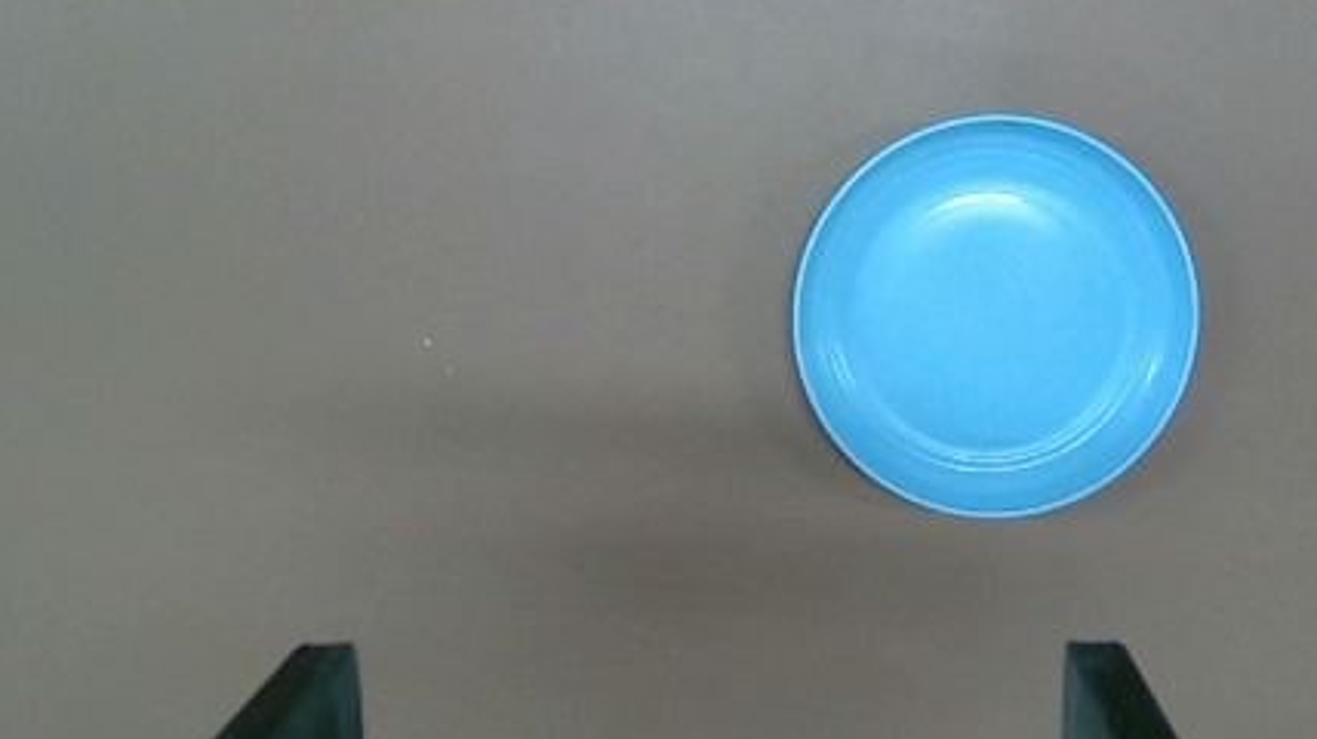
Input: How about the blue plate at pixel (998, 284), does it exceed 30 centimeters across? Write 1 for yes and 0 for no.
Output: 0
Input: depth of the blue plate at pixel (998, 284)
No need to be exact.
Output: roughly 0.60 meters
